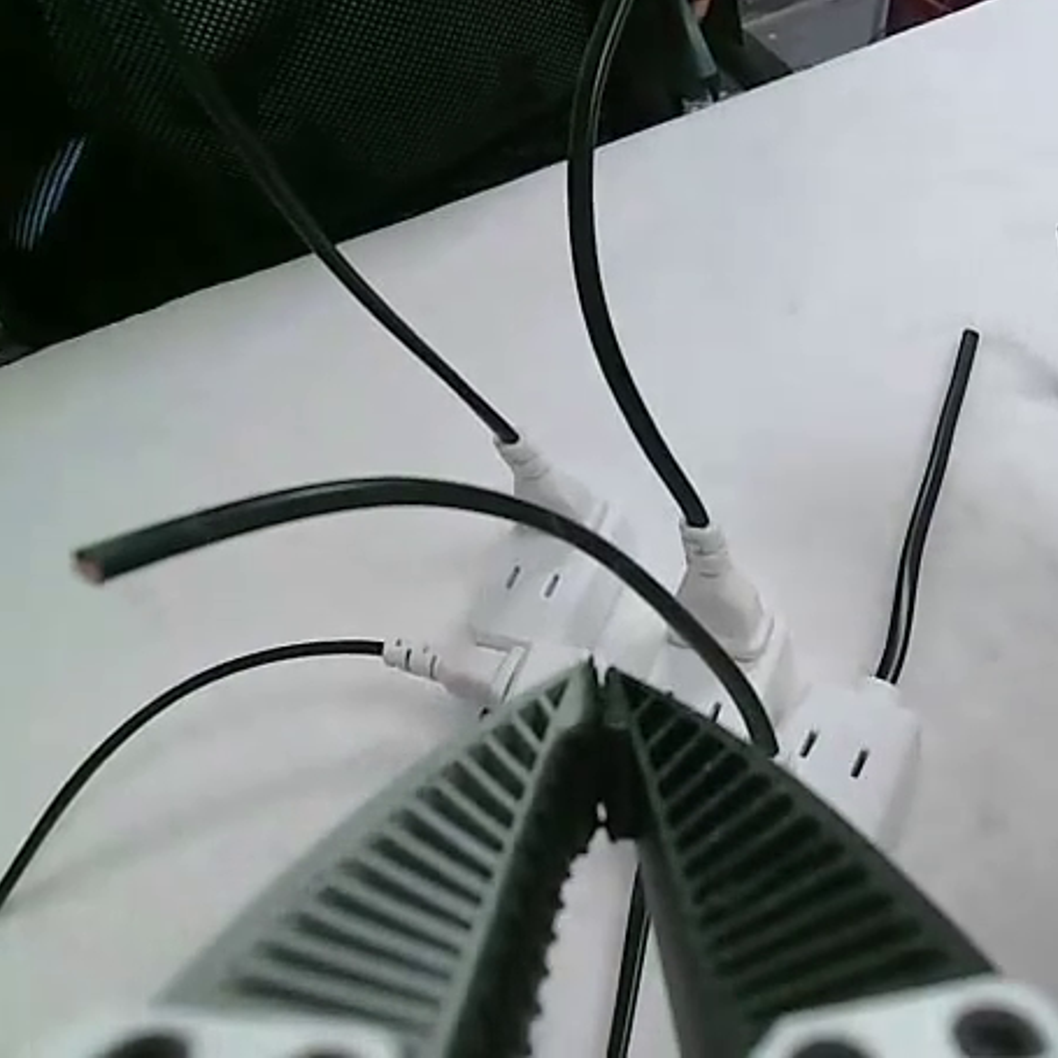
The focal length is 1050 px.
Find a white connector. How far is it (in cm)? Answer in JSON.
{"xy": [852, 742], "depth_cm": 21.4}
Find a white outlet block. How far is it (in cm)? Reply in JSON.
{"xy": [547, 594], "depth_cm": 24.1}
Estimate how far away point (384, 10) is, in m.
0.435
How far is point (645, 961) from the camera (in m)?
0.204
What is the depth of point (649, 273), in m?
0.315
